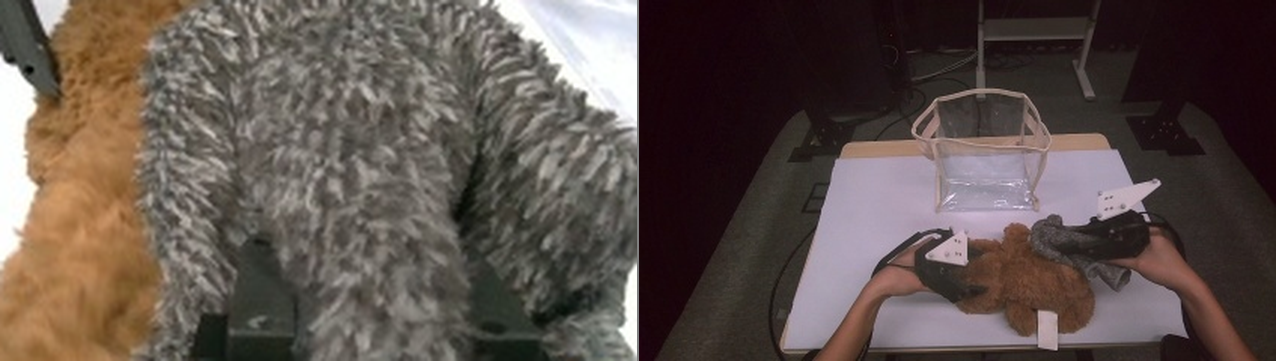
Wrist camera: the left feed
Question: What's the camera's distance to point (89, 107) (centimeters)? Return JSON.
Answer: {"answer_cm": 20.3}

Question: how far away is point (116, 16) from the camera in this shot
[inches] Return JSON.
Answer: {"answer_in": 8.9}

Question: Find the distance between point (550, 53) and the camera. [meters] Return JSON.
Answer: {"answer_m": 0.358}

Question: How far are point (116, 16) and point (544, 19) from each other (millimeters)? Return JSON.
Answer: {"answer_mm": 244}

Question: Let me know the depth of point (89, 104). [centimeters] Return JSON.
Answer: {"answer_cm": 20.4}

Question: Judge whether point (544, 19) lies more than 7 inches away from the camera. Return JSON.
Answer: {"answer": true}

